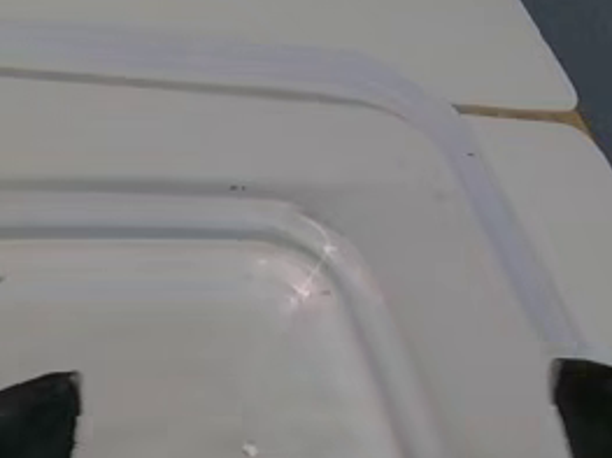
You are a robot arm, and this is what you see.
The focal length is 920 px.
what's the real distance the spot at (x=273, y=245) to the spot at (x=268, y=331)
0.023 metres

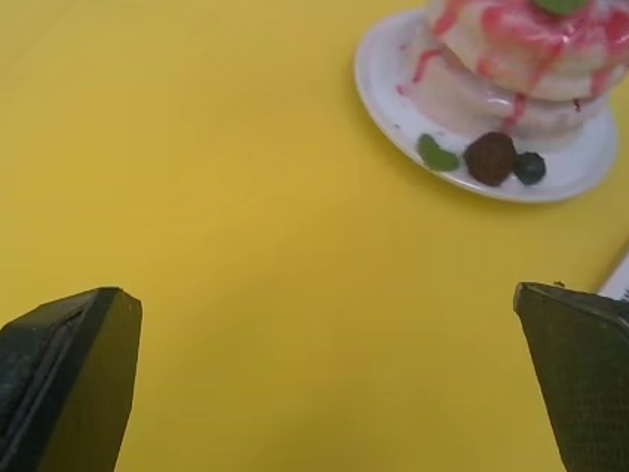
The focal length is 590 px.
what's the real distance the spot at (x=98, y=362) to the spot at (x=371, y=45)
0.204 metres

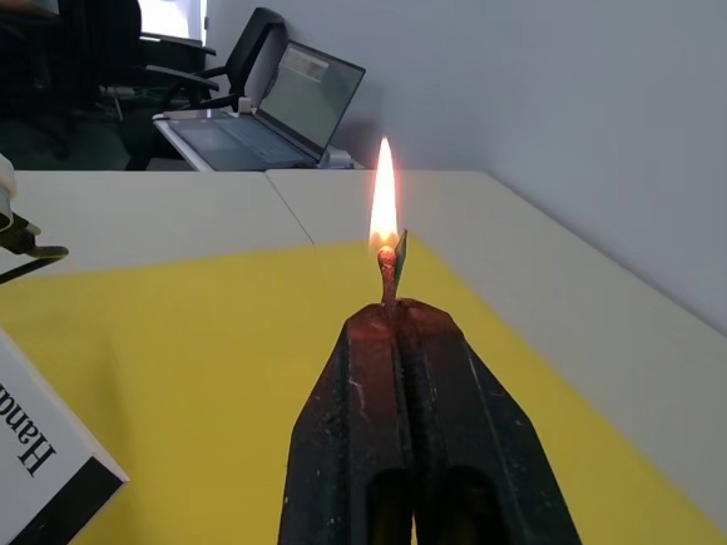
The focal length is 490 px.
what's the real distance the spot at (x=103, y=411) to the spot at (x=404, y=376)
0.243 metres

